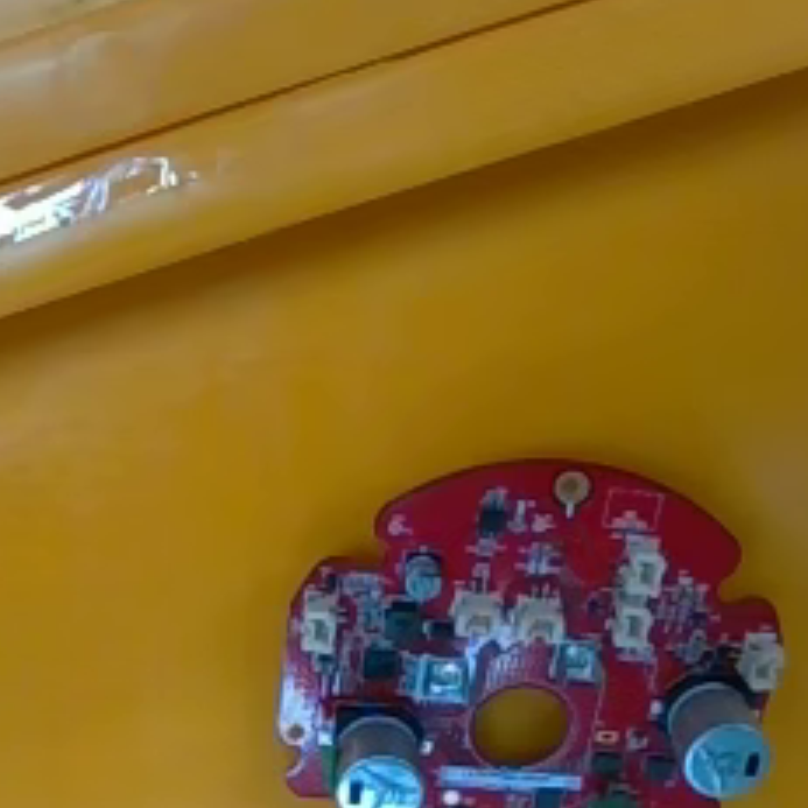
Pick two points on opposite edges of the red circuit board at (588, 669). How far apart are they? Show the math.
Real size ~ 9.0 cm
Opposite edges: (285, 669), (778, 669)
Size in the image = 778 - 285 = 493 px
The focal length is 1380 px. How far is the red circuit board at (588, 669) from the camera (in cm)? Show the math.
Depth = focal length * real size / size in the image = 1380 * 9.0 / 493 = 25.2 cm
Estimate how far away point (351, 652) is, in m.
0.248
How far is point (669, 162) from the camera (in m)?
0.235
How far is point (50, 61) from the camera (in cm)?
16.5
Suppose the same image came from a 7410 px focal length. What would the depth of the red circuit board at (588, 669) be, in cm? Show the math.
Depth = focal length * real size / size in the image = 7410 * 9.0 / 493 = 135.3 cm
